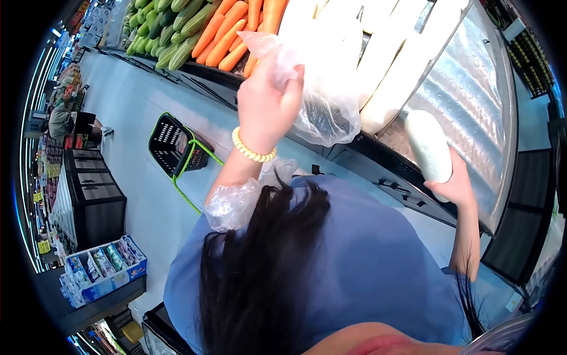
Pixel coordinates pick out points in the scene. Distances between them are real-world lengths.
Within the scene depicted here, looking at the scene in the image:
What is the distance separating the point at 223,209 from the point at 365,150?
17.39 inches

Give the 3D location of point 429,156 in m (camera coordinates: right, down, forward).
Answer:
(0.214, -0.024, 0.224)

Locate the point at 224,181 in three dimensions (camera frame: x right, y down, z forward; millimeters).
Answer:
(-101, 14, 259)

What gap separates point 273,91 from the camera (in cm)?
18.0

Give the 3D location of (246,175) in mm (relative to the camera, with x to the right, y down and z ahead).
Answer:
(-63, 5, 247)

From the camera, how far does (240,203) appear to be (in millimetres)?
223

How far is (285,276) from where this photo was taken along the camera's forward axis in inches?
5.67

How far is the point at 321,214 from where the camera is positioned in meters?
0.210

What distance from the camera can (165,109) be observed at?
1.634 meters

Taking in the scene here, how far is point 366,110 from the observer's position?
397 millimetres

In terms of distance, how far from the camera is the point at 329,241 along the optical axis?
0.591 feet

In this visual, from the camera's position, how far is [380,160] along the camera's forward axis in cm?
50.3

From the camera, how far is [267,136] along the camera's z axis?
21.0cm
